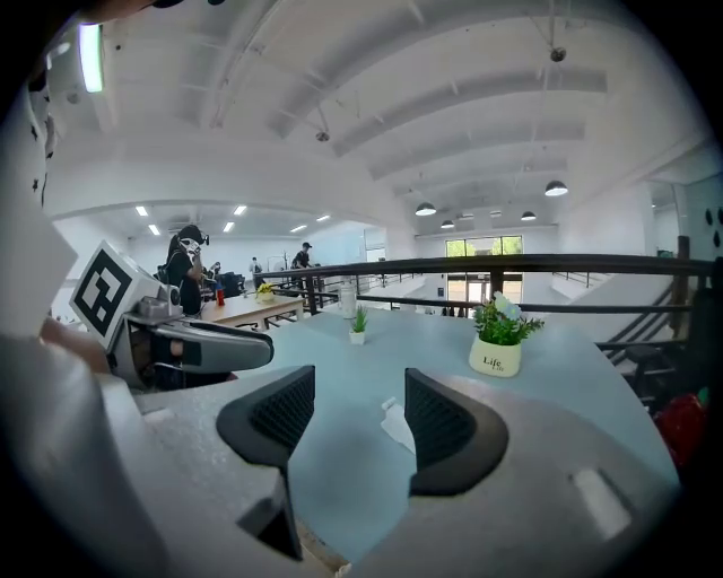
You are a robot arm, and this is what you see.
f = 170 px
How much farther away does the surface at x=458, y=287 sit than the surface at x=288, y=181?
3.05 m farther.

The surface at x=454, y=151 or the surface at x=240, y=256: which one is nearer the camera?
That's the surface at x=454, y=151.

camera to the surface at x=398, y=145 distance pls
It's about 3.24 m away.

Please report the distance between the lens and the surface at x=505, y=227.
Estimated at 4.46 m.

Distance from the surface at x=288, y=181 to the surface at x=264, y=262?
Just about 3.38 m.

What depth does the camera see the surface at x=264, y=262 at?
Around 5.38 m.

